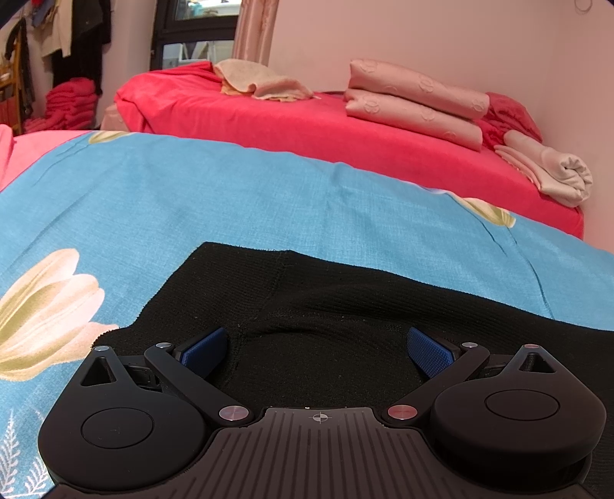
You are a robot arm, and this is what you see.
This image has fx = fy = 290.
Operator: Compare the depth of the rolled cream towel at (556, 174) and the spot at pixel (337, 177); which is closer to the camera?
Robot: The spot at pixel (337, 177) is closer.
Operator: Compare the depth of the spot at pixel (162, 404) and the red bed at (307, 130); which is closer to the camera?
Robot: The spot at pixel (162, 404) is closer.
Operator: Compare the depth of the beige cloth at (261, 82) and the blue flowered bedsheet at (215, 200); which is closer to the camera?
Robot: The blue flowered bedsheet is closer.
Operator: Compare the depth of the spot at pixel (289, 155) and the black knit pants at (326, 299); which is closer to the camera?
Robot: The black knit pants at (326, 299) is closer.
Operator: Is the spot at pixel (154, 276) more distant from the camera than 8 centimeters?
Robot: Yes.
